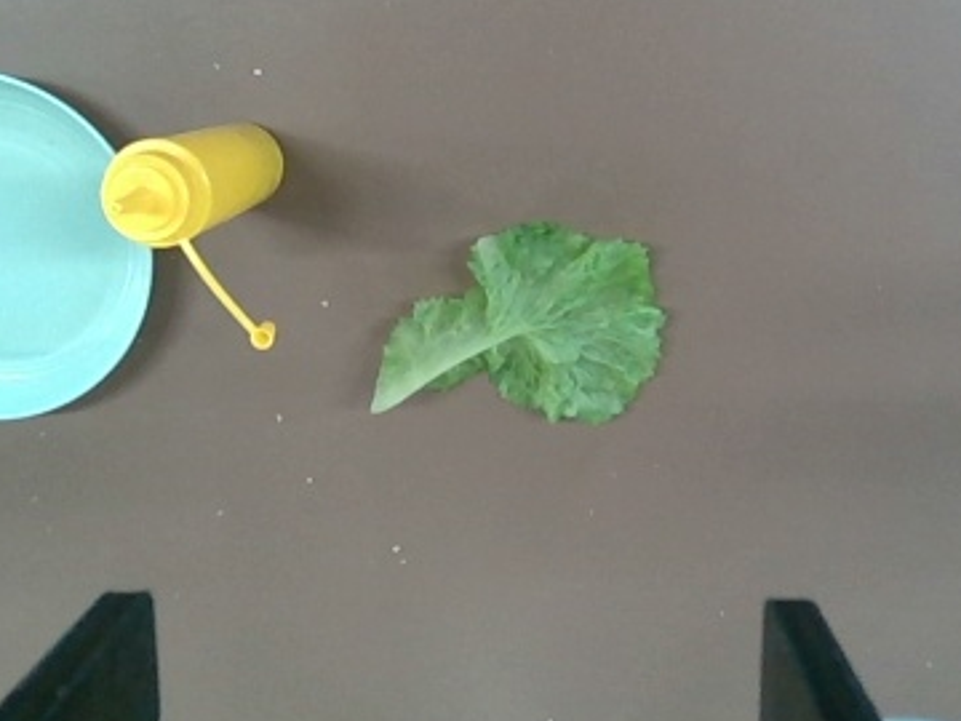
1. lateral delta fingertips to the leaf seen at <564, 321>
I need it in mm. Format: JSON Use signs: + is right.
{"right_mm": 29}
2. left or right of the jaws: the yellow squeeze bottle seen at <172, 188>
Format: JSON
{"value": "left"}
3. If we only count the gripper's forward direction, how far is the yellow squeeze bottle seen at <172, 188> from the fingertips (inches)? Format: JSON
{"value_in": 11.0}
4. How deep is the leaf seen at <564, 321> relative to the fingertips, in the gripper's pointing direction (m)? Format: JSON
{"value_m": 0.418}
